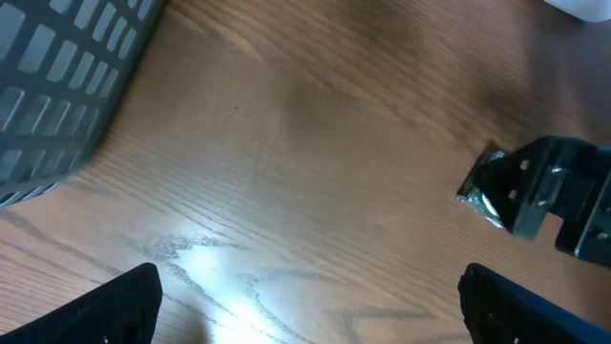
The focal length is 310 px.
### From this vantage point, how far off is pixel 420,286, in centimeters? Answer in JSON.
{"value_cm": 34.8}

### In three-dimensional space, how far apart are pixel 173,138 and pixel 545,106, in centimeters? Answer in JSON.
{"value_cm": 41.7}

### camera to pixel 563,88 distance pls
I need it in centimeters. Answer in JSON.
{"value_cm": 36.0}

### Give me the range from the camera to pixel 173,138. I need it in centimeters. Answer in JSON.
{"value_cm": 30.8}

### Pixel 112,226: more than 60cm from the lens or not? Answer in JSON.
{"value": false}

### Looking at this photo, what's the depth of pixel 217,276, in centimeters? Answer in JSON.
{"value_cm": 31.9}

